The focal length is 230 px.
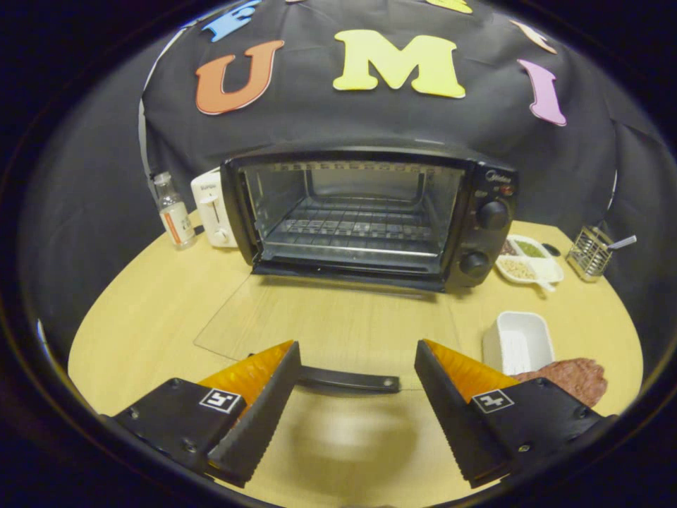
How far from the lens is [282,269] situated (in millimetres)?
316

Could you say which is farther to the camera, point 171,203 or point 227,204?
point 171,203

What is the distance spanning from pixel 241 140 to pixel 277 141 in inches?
4.62

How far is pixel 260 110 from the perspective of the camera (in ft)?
1.59

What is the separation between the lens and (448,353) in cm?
11.0

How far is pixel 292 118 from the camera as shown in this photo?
49.9cm

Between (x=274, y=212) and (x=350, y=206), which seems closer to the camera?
(x=274, y=212)

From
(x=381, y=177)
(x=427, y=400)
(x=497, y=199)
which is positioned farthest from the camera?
(x=381, y=177)

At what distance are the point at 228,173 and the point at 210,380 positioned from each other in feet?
0.83

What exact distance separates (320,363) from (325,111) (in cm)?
62.3

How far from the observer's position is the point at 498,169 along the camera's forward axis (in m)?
0.17

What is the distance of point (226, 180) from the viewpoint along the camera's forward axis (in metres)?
0.24

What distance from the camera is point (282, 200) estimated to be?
0.37 meters

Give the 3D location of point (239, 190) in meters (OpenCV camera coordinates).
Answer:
(-0.126, -0.090, 0.257)

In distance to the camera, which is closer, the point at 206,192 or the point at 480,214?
the point at 480,214

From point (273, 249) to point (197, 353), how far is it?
8.02 inches

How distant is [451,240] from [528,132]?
22.96 inches

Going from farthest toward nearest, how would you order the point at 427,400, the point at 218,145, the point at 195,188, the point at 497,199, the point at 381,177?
the point at 218,145 > the point at 381,177 > the point at 195,188 > the point at 497,199 > the point at 427,400

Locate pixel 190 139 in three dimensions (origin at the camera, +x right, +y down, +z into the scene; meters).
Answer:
(-0.498, -0.427, 0.522)

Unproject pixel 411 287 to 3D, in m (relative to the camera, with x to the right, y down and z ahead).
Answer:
(0.092, 0.049, 0.275)

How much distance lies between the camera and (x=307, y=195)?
0.47m

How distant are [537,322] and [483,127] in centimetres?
57.2

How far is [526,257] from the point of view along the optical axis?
0.32 m
